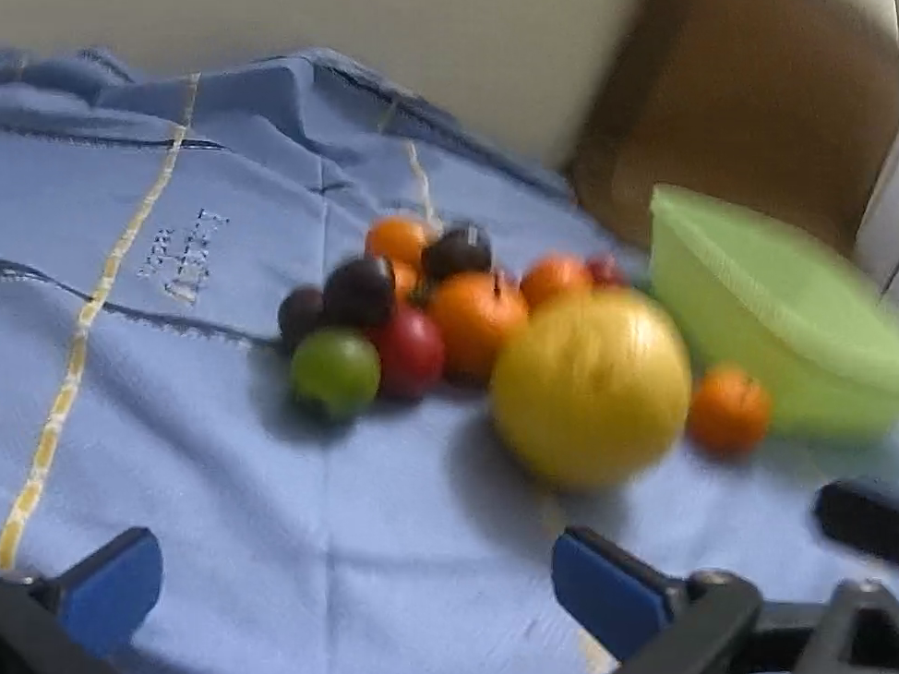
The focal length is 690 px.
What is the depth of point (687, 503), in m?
0.236
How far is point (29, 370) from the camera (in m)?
0.199
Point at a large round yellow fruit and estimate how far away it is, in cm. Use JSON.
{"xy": [593, 387], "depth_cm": 19.6}
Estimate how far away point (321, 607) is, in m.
0.166
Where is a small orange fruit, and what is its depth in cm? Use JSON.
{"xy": [728, 410], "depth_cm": 25.5}
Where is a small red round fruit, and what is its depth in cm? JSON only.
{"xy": [408, 350], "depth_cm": 22.7}
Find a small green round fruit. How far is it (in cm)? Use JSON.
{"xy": [336, 373], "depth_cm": 20.8}
